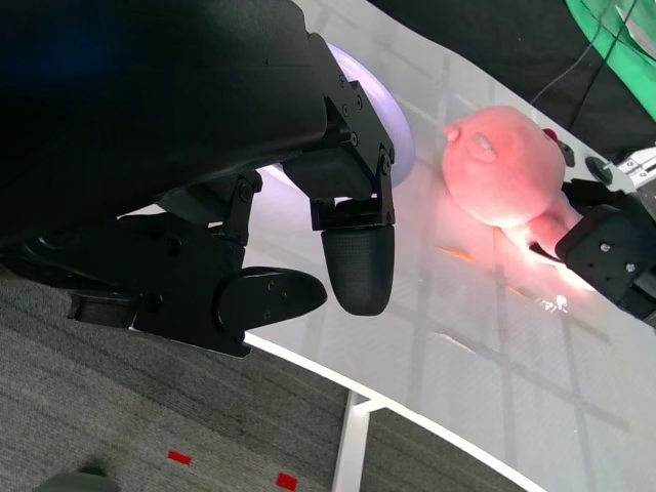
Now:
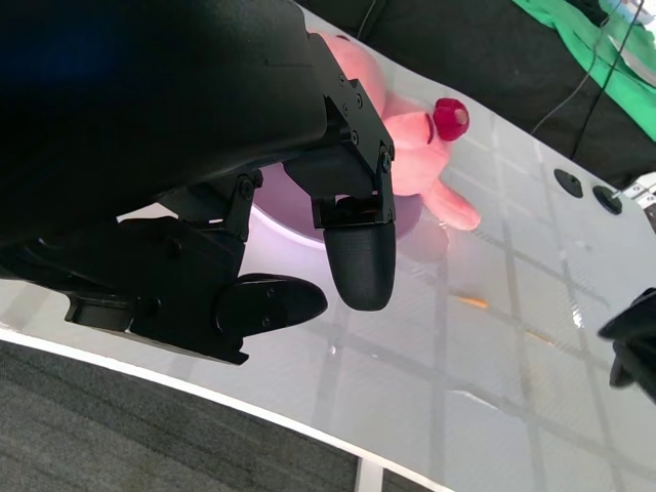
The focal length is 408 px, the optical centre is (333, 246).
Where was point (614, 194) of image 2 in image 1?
[605, 165]
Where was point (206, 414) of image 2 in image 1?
[199, 367]
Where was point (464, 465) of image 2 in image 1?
[440, 399]
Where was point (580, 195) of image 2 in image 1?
[572, 164]
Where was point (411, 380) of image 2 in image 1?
[395, 321]
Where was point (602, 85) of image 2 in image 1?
[604, 56]
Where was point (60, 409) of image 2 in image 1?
[58, 356]
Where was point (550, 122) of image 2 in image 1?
[551, 92]
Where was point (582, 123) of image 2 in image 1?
[582, 95]
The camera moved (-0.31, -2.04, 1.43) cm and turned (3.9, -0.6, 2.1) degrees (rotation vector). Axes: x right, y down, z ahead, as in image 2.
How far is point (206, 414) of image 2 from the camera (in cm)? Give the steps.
Same point in image 1: (199, 367)
Lens distortion: small
Without the rotation = (199, 367) rotated by (-3.9, 0.6, -2.1) degrees = (206, 402)
Parallax in y = 402 - 414 = -12 px
Pixels from centre = 402 - 246 = 156 px
Depth = (focal length * move down - pixels from centre * move ahead) / parallax = (408 * (-2.04) - 156 * 1.43) / (-12) = (-832.32 - 223.08) / (-12) = -1055.4 / (-12) = 88.0 cm
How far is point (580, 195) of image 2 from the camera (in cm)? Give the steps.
Same point in image 1: (572, 164)
Lens distortion: small
Without the rotation = (572, 164) rotated by (-3.9, 0.6, -2.1) degrees = (572, 183)
Parallax in y = 183 - 195 = -12 px
Pixels from centre = 183 - 246 = -63 px
Depth = (focal length * move down - pixels from centre * move ahead) / parallax = (408 * (-2.04) - (-63) * 1.43) / (-12) = (-832.32 - (-90.09)) / (-12) = -742.23 / (-12) = 61.9 cm
